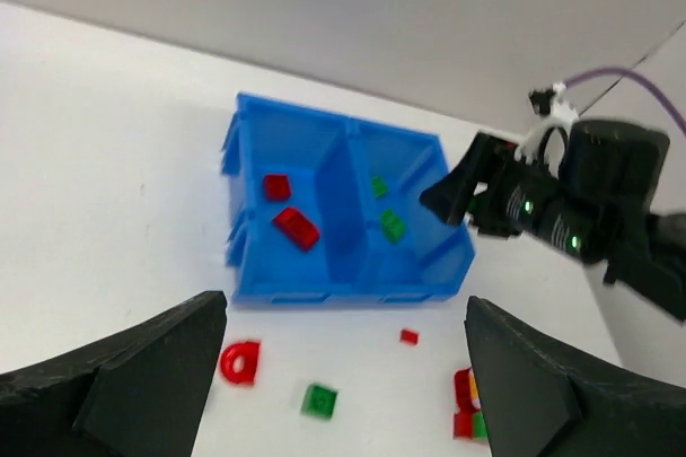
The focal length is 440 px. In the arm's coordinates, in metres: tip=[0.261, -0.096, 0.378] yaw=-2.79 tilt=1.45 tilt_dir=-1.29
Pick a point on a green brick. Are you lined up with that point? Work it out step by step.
Green brick: pixel (319, 402)
Where the gripper would land, going straight down: (184, 446)
Gap right in the image ≈ 0.134 m
Gap up in the image ≈ 0.054 m
Image right, in the arm's axes = (cos(yaw), sin(yaw)) = (cos(-2.79), sin(-2.79)) = (-0.939, -0.344)
Image up, in the arm's axes = (-sin(yaw), cos(yaw)) = (0.344, -0.939)
Move = gap right × image right + gap up × image up = 0.134 × (-0.939, -0.344) + 0.054 × (0.344, -0.939) = (-0.107, -0.097) m
New position = tip + move = (0.261, -0.096) + (-0.107, -0.097) = (0.154, -0.193) m
Distance to move = √((-0.107)² + (-0.097)²) = 0.144 m
Lined up (within 0.02 m)? 0.144 ≥ 0.02, so no
